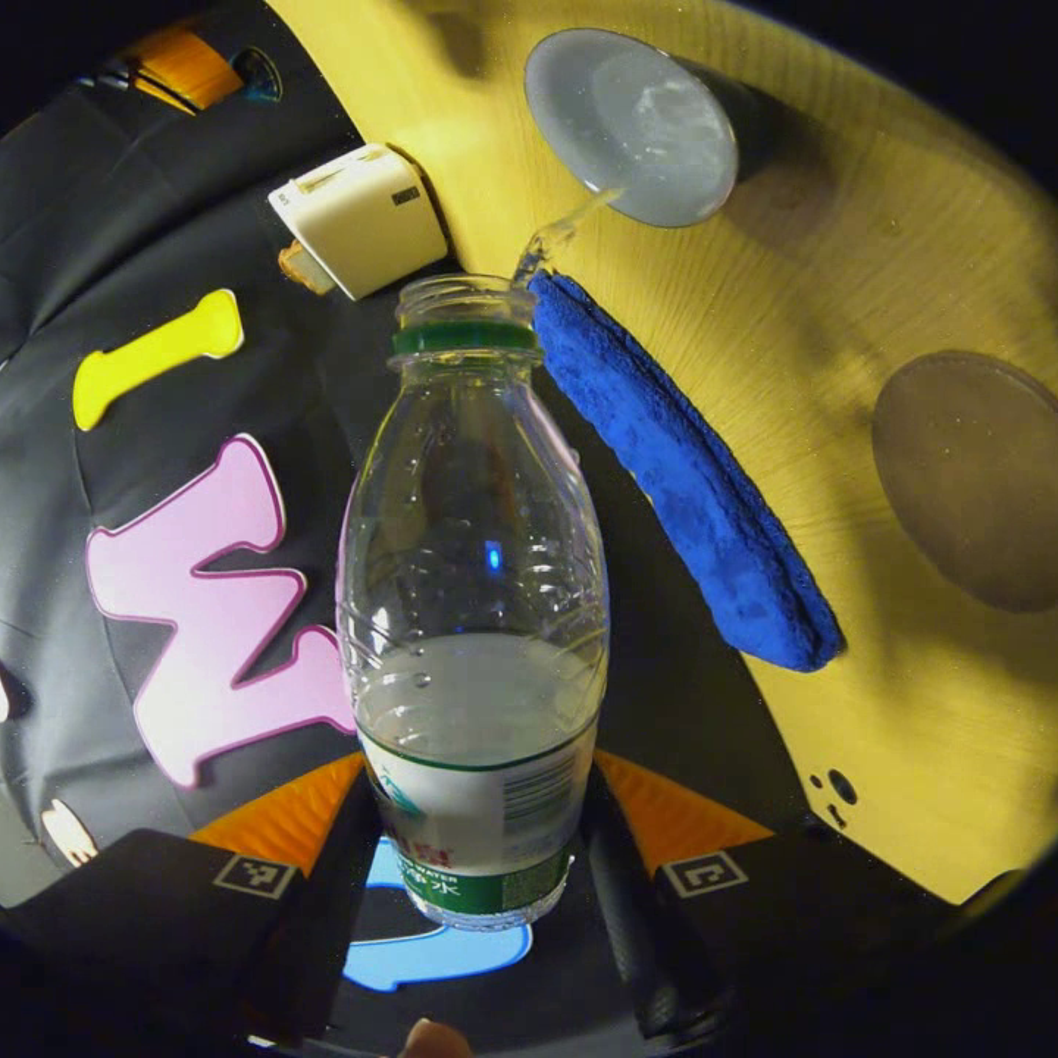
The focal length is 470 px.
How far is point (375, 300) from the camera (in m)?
0.49
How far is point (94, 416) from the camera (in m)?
0.46
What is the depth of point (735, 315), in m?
0.14
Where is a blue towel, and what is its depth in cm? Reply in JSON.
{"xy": [725, 531], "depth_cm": 23.7}
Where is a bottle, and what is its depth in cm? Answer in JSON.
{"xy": [470, 553], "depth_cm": 8.3}
